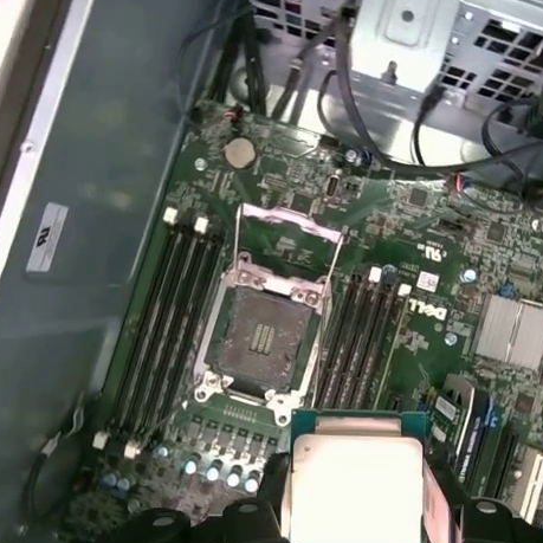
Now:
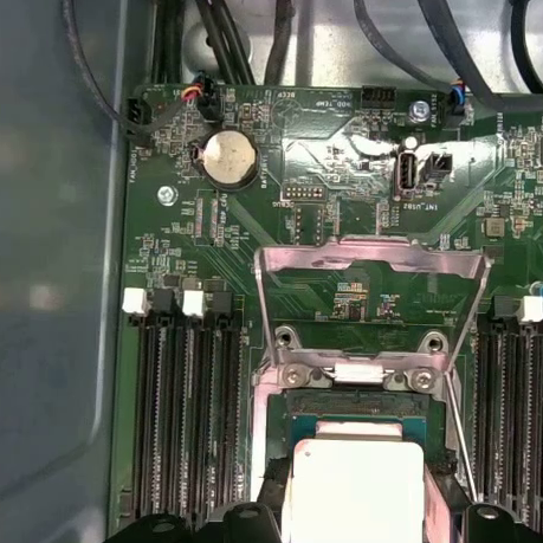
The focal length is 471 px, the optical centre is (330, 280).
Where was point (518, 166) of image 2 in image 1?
[396, 200]
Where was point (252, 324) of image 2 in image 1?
[229, 246]
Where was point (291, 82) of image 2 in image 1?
[287, 119]
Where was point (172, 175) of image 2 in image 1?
[206, 153]
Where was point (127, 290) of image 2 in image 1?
[168, 208]
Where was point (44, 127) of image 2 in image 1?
[154, 117]
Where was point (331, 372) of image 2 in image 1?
[264, 282]
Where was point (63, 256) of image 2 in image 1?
[143, 181]
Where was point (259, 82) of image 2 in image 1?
[269, 113]
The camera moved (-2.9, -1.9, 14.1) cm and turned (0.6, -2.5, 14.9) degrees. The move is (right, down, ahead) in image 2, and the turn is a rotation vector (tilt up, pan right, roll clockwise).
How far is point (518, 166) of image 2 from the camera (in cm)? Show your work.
In image 1: (396, 200)
Lens distortion: small
Corrected for the turn = (396, 200) rotated by (-0.6, 2.5, -14.9) degrees = (394, 188)
Disparity in x = 394 − 518 = -124 px
Pixels from centre = 394 − 330 = 64 px
Depth = (focal length × move right − pixels from centre × move ahead) ÷ disparity = (471 × (-2.9) − 64 × 14.1) ÷ (-124) = (-1365.9 − 902.4) ÷ (-124) = -2268.3 ÷ (-124) = 18.3 cm
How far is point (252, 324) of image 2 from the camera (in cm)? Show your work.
In image 1: (229, 246)
Lens distortion: small
Corrected for the turn = (229, 246) rotated by (-0.6, 2.5, -14.9) degrees = (245, 275)
Disparity in y = 275 − 324 = -49 px
Pixels from centre = 275 − 280 = -5 px
Depth = (focal length × move down − pixels from centre × move ahead) ÷ disparity = (471 × (-1.9) − (-5) × 14.1) ÷ (-49) = (-894.9 − (-70.5)) ÷ (-49) = -824.4 ÷ (-49) = 16.8 cm
